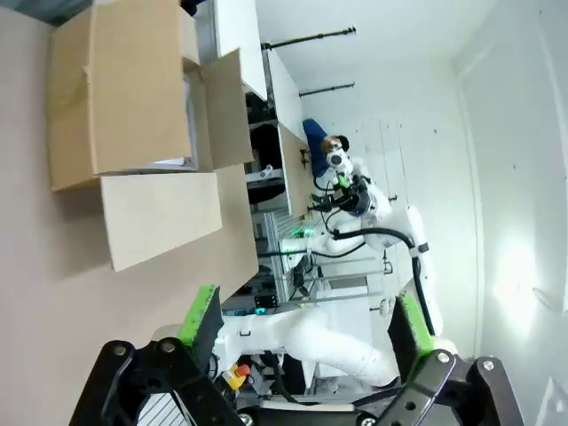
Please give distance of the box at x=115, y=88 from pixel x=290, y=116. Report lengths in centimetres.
197 cm
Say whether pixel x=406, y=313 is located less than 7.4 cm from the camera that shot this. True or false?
False
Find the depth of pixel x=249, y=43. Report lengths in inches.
55 in
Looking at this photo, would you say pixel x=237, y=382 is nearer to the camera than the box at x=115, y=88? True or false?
False
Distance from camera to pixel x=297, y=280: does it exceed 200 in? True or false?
False
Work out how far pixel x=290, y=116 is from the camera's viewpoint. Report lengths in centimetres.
222 cm
